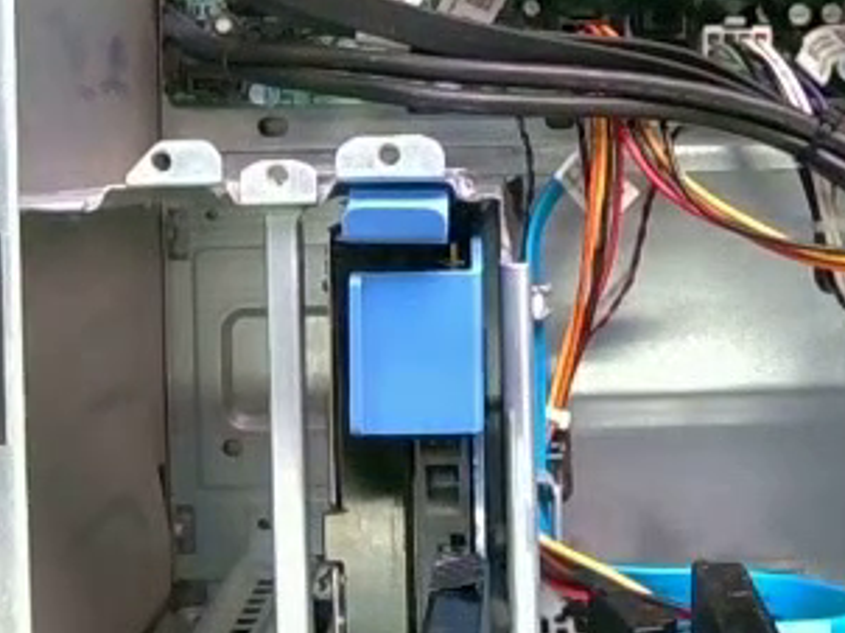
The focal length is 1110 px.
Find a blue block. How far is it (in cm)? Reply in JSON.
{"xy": [412, 317], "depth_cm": 17.6}
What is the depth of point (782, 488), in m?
0.335
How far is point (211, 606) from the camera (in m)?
0.294
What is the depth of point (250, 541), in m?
0.327
